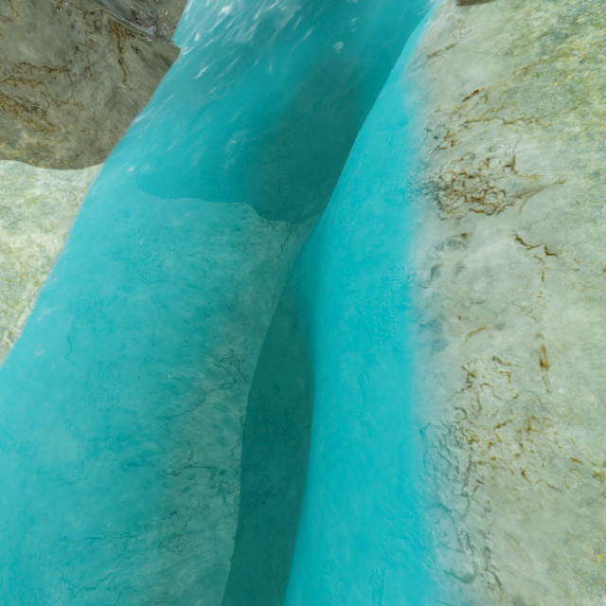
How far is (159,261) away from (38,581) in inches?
415

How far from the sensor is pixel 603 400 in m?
3.08

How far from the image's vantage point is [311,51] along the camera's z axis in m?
15.4

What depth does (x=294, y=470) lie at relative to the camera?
417 inches

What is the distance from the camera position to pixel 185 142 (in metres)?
13.6

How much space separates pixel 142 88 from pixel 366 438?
15351mm

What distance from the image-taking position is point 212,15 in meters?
14.9

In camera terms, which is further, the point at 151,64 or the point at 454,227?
the point at 151,64

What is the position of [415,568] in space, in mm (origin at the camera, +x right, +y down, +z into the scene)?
(1402, 3318, 3785)

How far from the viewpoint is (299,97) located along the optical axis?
1545 centimetres

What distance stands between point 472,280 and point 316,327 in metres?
4.62

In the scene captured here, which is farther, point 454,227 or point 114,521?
point 114,521

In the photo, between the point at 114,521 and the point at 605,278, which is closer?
the point at 605,278

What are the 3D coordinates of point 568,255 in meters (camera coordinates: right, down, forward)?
(3.22, -0.58, 3.67)

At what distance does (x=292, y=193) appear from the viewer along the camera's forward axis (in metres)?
14.2

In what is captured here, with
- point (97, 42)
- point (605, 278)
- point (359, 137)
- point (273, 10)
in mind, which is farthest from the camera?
point (273, 10)

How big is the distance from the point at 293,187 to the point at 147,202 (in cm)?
643

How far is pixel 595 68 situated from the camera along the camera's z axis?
14.1 feet

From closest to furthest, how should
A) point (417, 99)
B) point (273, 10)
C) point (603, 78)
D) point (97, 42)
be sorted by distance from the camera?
point (603, 78) → point (417, 99) → point (97, 42) → point (273, 10)

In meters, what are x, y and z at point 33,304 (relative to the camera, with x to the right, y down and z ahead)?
(-9.65, 0.05, 10.86)

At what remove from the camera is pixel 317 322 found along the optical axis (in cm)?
804

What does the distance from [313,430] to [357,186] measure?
19.3ft

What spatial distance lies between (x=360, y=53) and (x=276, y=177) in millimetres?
6426
